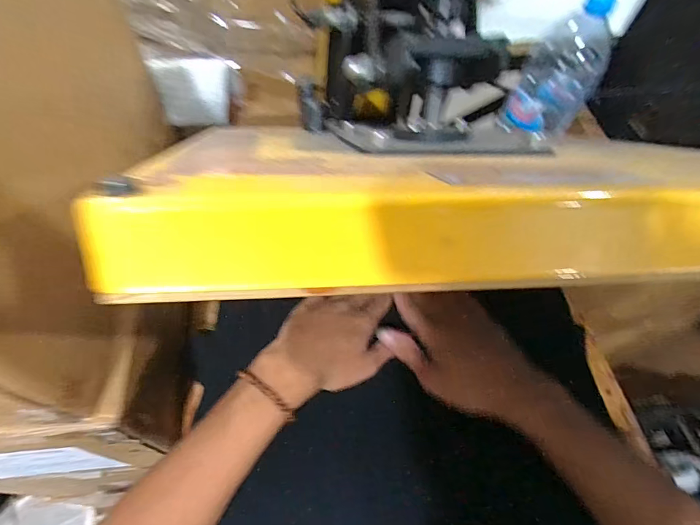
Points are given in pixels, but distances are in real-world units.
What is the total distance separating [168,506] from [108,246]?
7.93 inches

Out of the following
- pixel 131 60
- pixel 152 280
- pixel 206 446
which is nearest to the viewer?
pixel 152 280

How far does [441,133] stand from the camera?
33.0 cm

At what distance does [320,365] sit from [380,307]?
4.01 inches

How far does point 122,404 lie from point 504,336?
0.364 m

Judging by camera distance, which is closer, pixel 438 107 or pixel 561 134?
pixel 438 107

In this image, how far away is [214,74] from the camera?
54.4 centimetres

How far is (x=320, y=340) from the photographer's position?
35.4 centimetres

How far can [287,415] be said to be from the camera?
0.307 m

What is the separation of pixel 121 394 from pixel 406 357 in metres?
0.262

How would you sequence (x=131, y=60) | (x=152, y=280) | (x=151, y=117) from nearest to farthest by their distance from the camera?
(x=152, y=280) → (x=131, y=60) → (x=151, y=117)

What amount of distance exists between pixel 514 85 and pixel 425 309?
35.7cm

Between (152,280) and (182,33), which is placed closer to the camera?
(152,280)

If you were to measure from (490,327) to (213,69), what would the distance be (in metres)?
0.469

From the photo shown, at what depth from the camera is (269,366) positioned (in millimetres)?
326

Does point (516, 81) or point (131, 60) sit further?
point (516, 81)

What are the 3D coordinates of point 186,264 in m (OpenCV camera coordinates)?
(-0.062, 0.001, 0.150)

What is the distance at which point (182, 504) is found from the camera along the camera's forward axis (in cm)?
25.3

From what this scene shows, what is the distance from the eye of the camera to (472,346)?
423 mm

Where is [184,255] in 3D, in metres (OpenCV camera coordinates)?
(-0.062, -0.002, 0.149)

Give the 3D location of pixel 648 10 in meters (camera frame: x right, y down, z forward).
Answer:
(0.419, -0.352, 0.622)

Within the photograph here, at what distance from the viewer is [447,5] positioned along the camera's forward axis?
0.968 feet

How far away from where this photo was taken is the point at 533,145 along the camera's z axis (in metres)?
0.291
